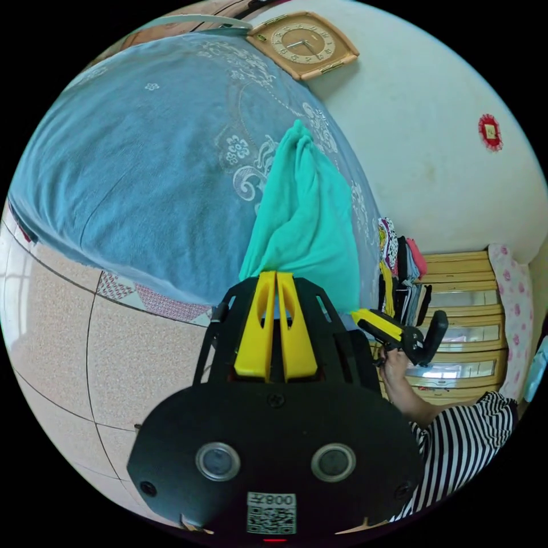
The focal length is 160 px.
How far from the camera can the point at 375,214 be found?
1.16 m

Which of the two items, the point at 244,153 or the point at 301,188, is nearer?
the point at 244,153

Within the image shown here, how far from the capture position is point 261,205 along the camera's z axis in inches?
8.77

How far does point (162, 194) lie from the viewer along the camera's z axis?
132 mm

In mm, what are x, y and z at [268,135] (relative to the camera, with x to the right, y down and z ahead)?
(-18, -313, 266)

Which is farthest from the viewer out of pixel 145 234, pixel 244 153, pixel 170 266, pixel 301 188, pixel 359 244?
pixel 359 244

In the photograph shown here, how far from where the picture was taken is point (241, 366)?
0.203 feet

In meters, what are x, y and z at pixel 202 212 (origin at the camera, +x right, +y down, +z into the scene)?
(-0.089, -0.079, 0.171)

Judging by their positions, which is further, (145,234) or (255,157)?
(255,157)

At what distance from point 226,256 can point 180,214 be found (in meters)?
0.08

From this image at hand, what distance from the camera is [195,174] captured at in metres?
0.16

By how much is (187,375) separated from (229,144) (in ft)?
3.31

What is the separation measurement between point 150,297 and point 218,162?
708 millimetres

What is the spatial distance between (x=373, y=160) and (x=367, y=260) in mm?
812

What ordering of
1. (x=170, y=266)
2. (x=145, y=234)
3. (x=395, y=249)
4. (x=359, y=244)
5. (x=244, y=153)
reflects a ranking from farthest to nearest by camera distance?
(x=395, y=249)
(x=359, y=244)
(x=244, y=153)
(x=170, y=266)
(x=145, y=234)

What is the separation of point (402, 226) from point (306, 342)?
6.583 feet

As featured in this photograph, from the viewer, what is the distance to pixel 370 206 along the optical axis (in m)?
1.00

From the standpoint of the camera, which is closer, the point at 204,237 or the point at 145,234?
the point at 145,234

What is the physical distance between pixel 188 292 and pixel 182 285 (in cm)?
1.7

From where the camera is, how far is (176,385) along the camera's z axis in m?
0.66

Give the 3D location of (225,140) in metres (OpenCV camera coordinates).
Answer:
(-0.083, -0.220, 0.192)

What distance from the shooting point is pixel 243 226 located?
0.711 feet

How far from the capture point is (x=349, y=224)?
429 mm
